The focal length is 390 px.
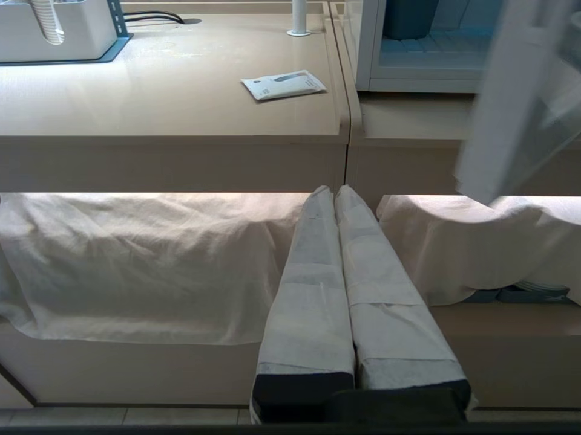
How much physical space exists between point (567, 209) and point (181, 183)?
0.759 meters

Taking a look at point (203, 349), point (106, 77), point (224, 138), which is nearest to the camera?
point (224, 138)

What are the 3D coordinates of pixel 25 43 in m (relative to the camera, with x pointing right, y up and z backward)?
(-0.504, 0.330, -0.760)

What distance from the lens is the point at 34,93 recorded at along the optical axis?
0.675m

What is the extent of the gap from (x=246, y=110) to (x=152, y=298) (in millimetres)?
513

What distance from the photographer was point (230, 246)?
2.762ft

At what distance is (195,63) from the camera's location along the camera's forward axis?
777 mm

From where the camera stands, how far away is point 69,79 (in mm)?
722

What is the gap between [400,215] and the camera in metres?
0.860

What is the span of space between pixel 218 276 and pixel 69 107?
16.84 inches

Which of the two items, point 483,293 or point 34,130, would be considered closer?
point 34,130

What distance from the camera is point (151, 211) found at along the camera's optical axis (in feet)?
2.938

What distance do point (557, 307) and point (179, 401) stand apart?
3.303 ft

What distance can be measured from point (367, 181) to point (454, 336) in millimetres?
492

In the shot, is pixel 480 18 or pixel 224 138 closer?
pixel 224 138

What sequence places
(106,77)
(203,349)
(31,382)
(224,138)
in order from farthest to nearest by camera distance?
1. (31,382)
2. (203,349)
3. (106,77)
4. (224,138)

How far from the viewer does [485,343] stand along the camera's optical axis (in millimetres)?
884

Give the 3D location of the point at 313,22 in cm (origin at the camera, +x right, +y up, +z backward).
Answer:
(5.7, 48.1, -97.5)

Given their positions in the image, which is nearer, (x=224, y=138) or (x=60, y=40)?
(x=224, y=138)

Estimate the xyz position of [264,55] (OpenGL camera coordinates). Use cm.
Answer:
(-5.3, 33.1, -80.9)

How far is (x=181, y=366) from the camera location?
0.968 meters

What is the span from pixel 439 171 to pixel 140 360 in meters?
0.804

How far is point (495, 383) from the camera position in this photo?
3.305 ft
